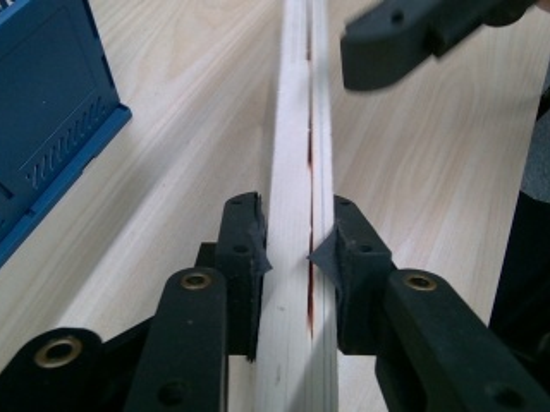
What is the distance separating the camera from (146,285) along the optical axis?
7.53 inches

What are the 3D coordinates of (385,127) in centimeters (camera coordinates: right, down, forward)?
(7.5, -5.4, 25.9)

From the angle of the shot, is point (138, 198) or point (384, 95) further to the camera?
point (384, 95)

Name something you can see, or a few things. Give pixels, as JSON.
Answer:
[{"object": "page block", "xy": [296, 129]}]

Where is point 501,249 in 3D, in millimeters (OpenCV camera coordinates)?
(138, 27, 235)

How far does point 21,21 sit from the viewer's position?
13.5cm

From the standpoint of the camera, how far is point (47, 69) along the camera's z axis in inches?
6.25

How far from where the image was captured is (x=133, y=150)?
221mm

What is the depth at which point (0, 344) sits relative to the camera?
169 mm

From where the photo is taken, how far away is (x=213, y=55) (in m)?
0.26

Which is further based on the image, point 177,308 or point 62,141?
point 62,141

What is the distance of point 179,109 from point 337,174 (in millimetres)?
110

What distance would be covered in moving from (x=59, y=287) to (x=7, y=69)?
10.5cm

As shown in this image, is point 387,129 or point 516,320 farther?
point 516,320

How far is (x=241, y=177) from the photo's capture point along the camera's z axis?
226 millimetres

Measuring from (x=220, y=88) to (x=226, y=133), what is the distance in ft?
0.12

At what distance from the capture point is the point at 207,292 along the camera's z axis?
6.8cm

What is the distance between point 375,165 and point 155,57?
16.6 cm
